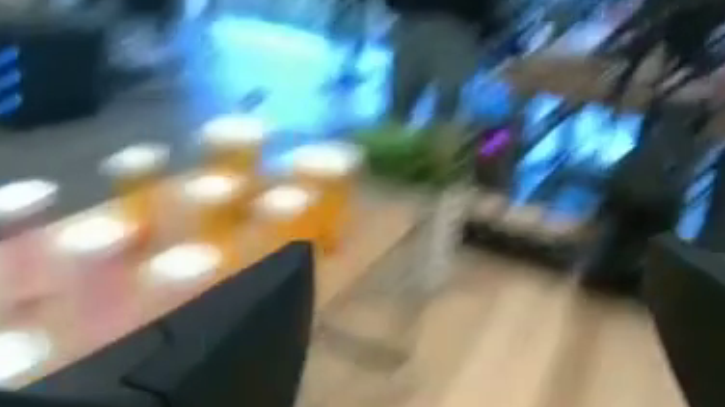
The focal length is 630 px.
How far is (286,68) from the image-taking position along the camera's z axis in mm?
4448

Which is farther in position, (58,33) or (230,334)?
(58,33)

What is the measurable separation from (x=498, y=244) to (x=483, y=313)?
150 mm

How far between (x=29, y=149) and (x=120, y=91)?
957 mm

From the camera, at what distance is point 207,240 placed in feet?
1.247

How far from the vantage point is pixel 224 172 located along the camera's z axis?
44.3 cm

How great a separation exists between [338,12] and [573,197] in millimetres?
2328

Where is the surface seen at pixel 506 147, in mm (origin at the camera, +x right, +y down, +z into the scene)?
(495, -193, 2105)

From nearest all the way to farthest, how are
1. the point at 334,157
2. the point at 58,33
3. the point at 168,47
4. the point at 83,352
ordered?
the point at 83,352, the point at 334,157, the point at 58,33, the point at 168,47

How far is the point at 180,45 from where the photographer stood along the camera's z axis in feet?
13.903

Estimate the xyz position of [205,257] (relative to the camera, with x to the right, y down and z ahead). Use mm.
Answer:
(-71, 24, 298)

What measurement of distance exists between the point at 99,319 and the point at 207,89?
382.3cm

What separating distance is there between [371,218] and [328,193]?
0.301ft

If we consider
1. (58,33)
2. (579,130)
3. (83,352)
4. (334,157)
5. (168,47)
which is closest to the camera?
(83,352)

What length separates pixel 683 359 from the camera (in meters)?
0.092

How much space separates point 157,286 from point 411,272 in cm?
39.8

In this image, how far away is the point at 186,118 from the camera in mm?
3499

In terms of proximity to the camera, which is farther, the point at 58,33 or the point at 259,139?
the point at 58,33

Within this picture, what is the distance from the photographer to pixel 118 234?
1.008 ft

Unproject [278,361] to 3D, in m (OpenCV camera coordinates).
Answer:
(-0.011, 0.022, 0.091)

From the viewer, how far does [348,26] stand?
429.2cm

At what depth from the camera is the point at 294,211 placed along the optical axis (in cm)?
36.0

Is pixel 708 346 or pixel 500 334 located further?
pixel 500 334
